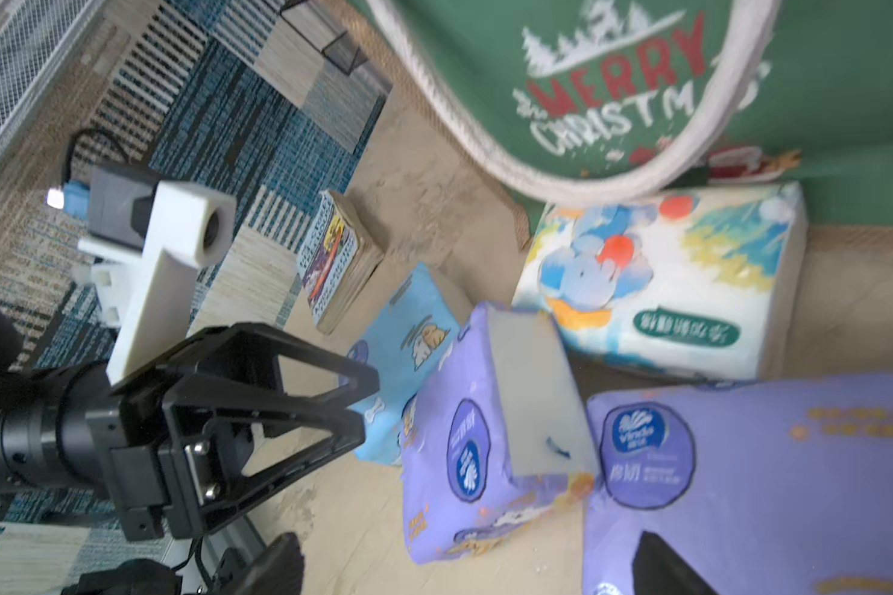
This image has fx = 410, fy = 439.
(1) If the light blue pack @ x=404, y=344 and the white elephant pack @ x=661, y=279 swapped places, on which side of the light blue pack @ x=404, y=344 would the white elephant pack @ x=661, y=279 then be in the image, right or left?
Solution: left
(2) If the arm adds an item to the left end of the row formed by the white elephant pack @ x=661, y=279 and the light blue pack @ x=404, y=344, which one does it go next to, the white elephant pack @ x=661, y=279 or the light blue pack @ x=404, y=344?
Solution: the light blue pack
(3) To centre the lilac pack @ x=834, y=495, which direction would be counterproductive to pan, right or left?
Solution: left
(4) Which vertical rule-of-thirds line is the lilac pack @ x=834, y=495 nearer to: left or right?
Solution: right
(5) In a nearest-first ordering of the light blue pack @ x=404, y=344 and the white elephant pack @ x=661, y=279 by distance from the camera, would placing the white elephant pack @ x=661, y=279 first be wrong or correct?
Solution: correct
